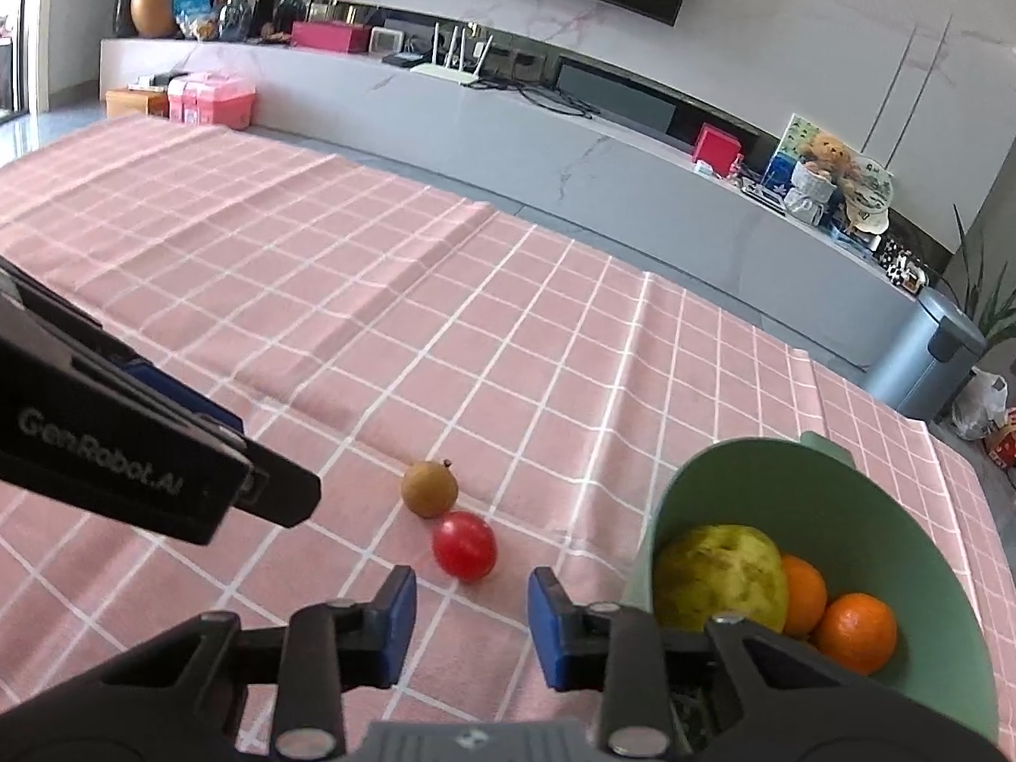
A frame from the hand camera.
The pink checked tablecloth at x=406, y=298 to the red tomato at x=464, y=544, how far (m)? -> Straight line: 0.208 metres.
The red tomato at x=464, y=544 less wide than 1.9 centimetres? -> no
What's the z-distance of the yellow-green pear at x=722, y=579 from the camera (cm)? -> Estimated at 18.8 centimetres.
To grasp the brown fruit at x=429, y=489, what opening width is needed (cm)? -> That'd be about 2.6 centimetres.
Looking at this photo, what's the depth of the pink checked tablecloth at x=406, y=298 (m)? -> 0.376 metres, roughly.
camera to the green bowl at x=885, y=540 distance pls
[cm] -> Its depth is about 22.4 centimetres.
